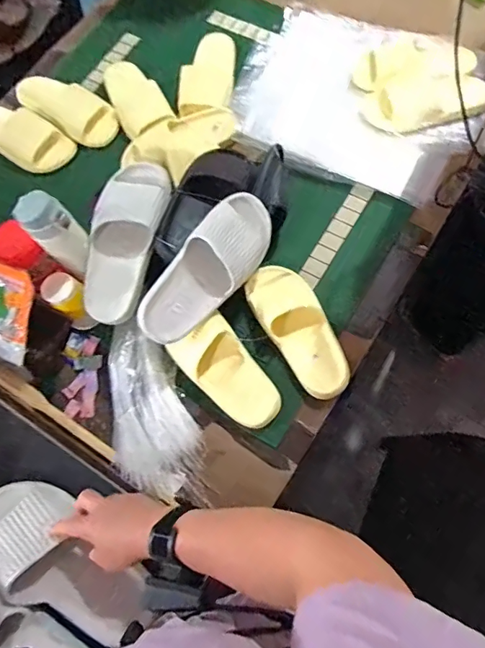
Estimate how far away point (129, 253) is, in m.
0.730
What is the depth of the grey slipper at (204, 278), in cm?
75.8
